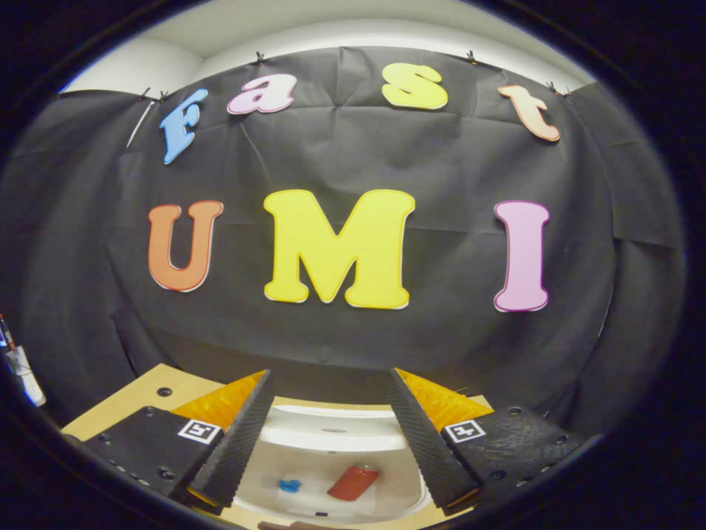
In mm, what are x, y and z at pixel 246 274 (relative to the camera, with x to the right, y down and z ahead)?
(-267, 27, 553)

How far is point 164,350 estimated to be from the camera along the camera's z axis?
58.9 centimetres

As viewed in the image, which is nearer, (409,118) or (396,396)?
(396,396)

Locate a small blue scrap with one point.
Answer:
[288,484]

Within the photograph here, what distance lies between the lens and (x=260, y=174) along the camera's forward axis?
0.536m

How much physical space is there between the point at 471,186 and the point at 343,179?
1.031 ft

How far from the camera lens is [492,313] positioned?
0.498 meters

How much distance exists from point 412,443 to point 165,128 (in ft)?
3.655

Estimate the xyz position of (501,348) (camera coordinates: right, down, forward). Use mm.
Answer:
(414, 252, 513)

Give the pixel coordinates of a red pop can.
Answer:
(353, 482)

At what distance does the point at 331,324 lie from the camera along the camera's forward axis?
55.2 centimetres

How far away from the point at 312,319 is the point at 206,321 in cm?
31.9

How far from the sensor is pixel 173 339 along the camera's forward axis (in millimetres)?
572

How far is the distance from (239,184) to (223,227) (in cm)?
13.7

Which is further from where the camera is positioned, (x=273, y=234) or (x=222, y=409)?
(x=273, y=234)

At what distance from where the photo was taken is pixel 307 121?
52.3 centimetres

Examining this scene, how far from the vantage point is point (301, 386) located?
575mm

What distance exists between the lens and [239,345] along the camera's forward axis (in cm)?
56.2

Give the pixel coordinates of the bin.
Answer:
(331,434)
